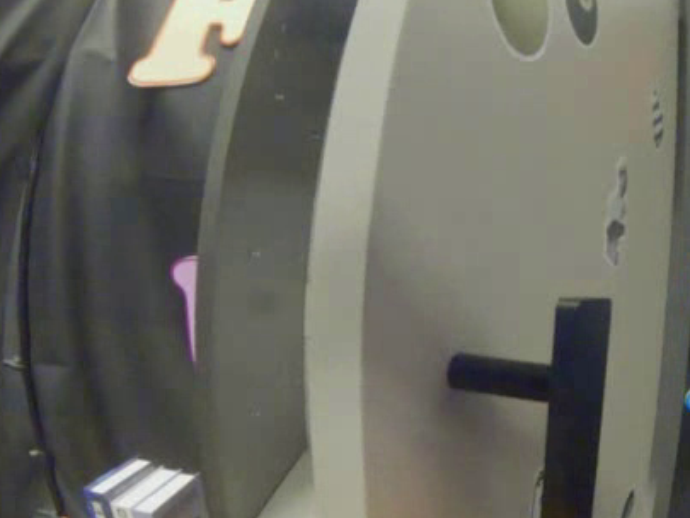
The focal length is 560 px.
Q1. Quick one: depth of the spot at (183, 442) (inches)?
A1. 32.1 in

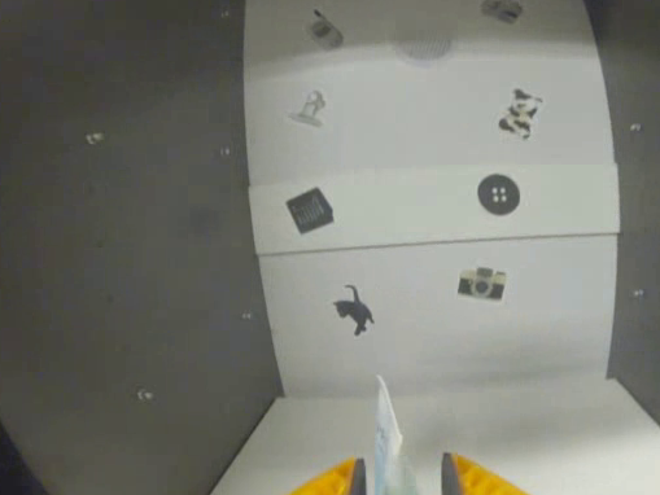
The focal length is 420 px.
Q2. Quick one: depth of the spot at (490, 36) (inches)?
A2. 13.4 in

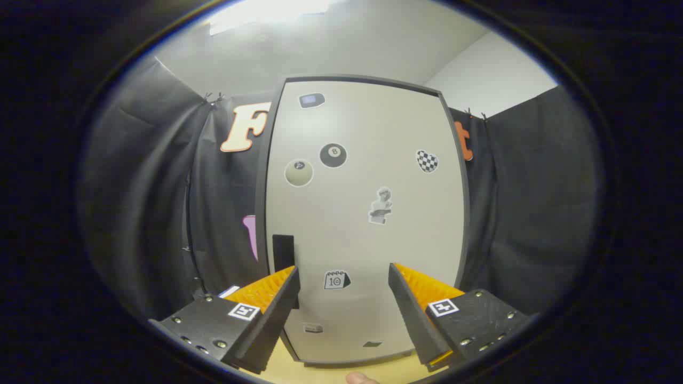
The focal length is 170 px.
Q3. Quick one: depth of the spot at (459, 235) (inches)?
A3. 10.0 in

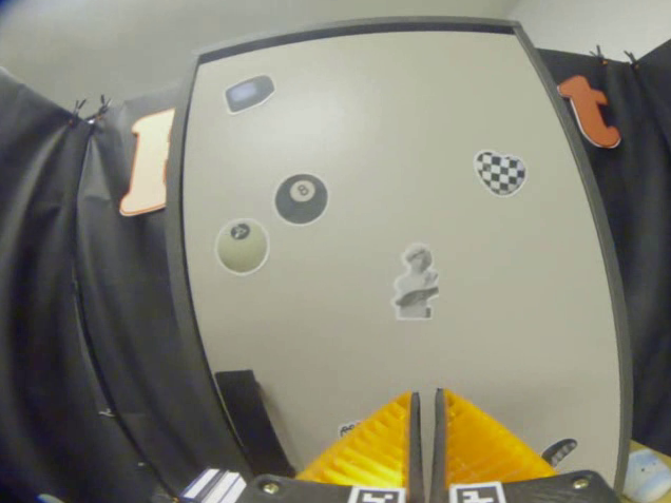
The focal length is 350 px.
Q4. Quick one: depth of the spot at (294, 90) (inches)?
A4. 10.9 in

